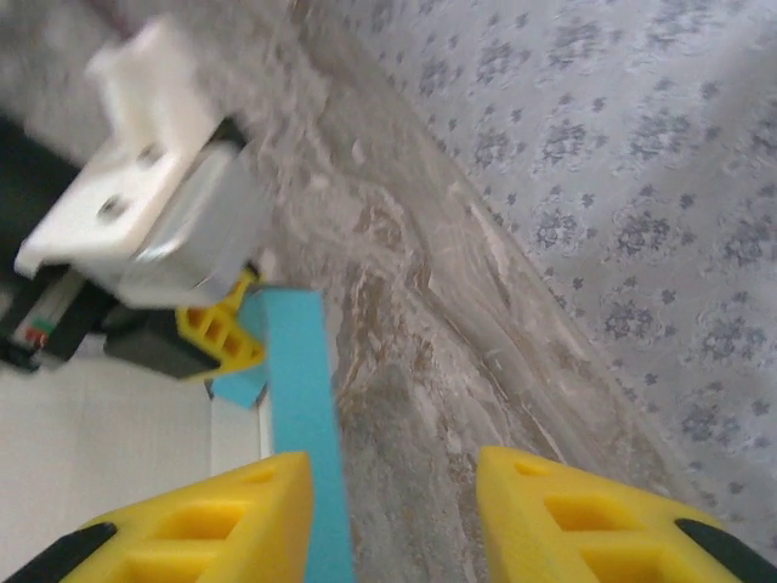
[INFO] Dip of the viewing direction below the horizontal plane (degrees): 48
